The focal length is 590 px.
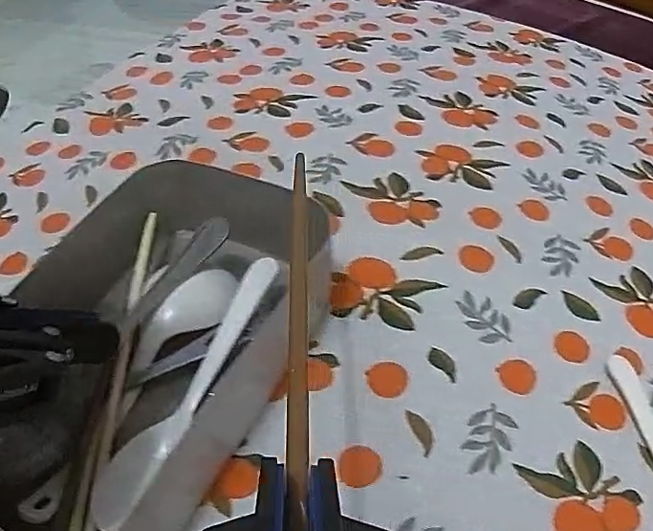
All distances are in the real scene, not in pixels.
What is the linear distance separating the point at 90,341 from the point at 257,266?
95 mm

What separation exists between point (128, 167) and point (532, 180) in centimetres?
28.9

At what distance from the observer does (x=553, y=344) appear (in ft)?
0.98

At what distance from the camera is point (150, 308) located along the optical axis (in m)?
0.28

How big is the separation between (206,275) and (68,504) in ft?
0.44

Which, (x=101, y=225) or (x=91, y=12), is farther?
(x=91, y=12)

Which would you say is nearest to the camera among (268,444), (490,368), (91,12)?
(268,444)

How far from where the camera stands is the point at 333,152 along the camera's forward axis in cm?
41.7

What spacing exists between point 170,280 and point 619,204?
31.0 cm

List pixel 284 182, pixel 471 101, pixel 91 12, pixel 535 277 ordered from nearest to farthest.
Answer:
pixel 535 277
pixel 284 182
pixel 471 101
pixel 91 12

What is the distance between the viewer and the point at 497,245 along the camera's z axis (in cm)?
35.3

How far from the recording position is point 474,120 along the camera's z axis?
1.491 feet

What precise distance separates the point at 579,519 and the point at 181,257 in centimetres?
23.2

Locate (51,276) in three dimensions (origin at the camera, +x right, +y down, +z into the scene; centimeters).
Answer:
(-13.9, 0.3, 27.6)

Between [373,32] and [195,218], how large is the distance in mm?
338

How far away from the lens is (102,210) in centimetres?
29.9

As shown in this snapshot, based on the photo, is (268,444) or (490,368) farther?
(490,368)

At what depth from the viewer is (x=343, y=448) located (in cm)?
25.9

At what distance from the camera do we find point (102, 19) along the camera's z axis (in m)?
0.64

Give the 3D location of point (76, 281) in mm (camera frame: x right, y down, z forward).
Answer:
(-133, 7, 295)

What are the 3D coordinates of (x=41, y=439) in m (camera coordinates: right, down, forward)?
(-0.130, 0.077, 0.239)

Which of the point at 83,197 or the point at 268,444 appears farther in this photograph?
the point at 83,197

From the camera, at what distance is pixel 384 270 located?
33.6 centimetres
